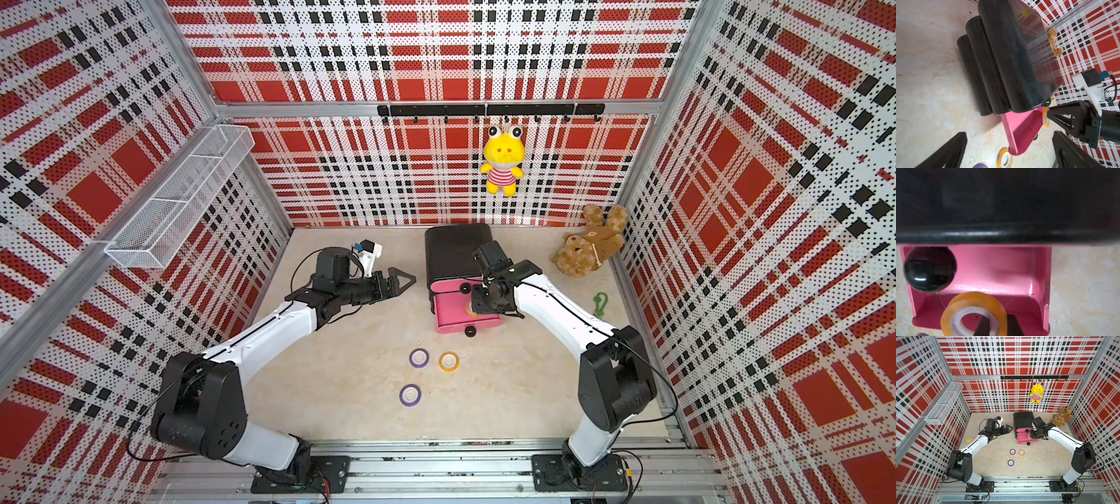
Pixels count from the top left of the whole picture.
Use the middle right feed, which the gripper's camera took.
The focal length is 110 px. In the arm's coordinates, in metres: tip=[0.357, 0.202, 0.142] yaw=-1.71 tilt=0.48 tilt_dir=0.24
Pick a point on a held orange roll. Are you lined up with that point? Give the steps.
Held orange roll: at (974, 300)
Where the gripper would land: (997, 324)
Offset right in the image ≈ -0.016 m
Offset up in the image ≈ 0.022 m
Image right, in the arm's axes = (cos(yaw), sin(yaw)) = (cos(-1.71), sin(-1.71)) = (-0.139, -0.990)
Image up, in the arm's axes = (-sin(yaw), cos(yaw)) = (0.990, -0.139)
Move = offset right · image right + offset up · image up = -0.016 · (-0.139, -0.990) + 0.022 · (0.990, -0.139) = (0.024, 0.013) m
New position = tip + move = (0.357, 0.202) + (0.024, 0.013) = (0.381, 0.215) m
Distance to move = √(0.024² + 0.013²) = 0.027 m
Lined up (within 0.02 m)? 0.027 ≥ 0.02, so no
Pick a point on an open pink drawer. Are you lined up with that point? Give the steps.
Open pink drawer: at (1000, 272)
Where the gripper would land: (997, 324)
Offset right in the image ≈ -0.009 m (measured in the arm's xy plane; from this camera angle, the point appears right of the landing spot)
Offset up in the image ≈ 0.032 m
Image right, in the arm's axes = (cos(yaw), sin(yaw)) = (cos(-1.71), sin(-1.71)) = (-0.139, -0.990)
Image up, in the arm's axes = (-sin(yaw), cos(yaw)) = (0.990, -0.139)
Move = offset right · image right + offset up · image up = -0.009 · (-0.139, -0.990) + 0.032 · (0.990, -0.139) = (0.033, 0.004) m
New position = tip + move = (0.357, 0.202) + (0.033, 0.004) = (0.390, 0.206) m
Distance to move = √(0.033² + 0.004²) = 0.033 m
Lined up (within 0.02 m)? 0.033 ≥ 0.02, so no
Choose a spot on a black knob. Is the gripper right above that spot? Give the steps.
Black knob: at (929, 269)
Where the gripper would land: (997, 324)
Offset right in the image ≈ -0.036 m
Offset up in the image ≈ 0.045 m
Image right, in the arm's axes = (cos(yaw), sin(yaw)) = (cos(-1.71), sin(-1.71)) = (-0.139, -0.990)
Image up, in the arm's axes = (-sin(yaw), cos(yaw)) = (0.990, -0.139)
Move = offset right · image right + offset up · image up = -0.036 · (-0.139, -0.990) + 0.045 · (0.990, -0.139) = (0.050, 0.029) m
New position = tip + move = (0.357, 0.202) + (0.050, 0.029) = (0.407, 0.231) m
Distance to move = √(0.050² + 0.029²) = 0.058 m
Lined up (within 0.02 m)? 0.058 ≥ 0.02, so no
